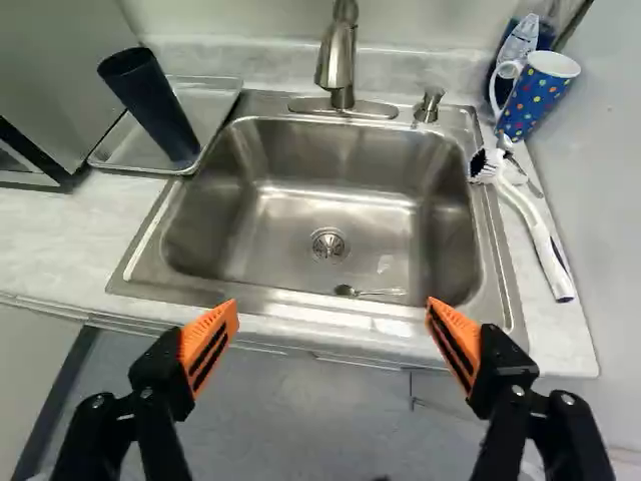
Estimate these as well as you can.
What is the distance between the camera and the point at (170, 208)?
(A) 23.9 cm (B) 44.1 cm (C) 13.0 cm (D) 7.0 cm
B
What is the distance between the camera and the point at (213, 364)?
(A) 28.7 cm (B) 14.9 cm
B
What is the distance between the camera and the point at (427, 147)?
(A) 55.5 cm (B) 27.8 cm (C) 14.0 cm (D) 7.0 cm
A
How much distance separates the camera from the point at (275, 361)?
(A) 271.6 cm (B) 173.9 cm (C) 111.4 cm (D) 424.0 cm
C
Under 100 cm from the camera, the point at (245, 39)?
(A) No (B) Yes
B
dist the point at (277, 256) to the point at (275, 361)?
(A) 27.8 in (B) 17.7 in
A
